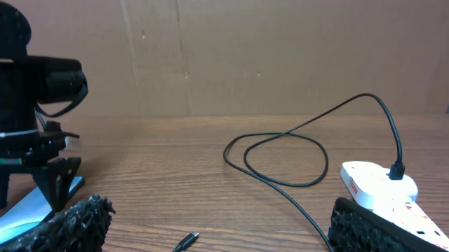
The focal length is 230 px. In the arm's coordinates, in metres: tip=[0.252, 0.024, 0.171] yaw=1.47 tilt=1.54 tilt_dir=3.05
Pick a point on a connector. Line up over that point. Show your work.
Connector: pixel (398, 167)
Where the gripper would land: below the picture
Offset right in the picture ≈ 0.208 m
Offset up in the picture ≈ 0.158 m
Picture right, in the arm's axes = (cos(yaw), sin(yaw)) = (cos(1.47), sin(1.47)) = (0.101, 0.995)
Picture up, in the arm's axes = (-sin(yaw), cos(yaw)) = (-0.995, 0.101)
Move = offset right · picture right + offset up · picture up = 0.208 · (0.101, 0.995) + 0.158 · (-0.995, 0.101) = (-0.136, 0.223) m
New position = tip + move = (0.252, 0.024) + (-0.136, 0.223) = (0.116, 0.247) m
Distance to move = √((-0.136)² + 0.223²) = 0.261 m
Lined up before the move (within 0.02 m)? 0.261 ≥ 0.02, so no
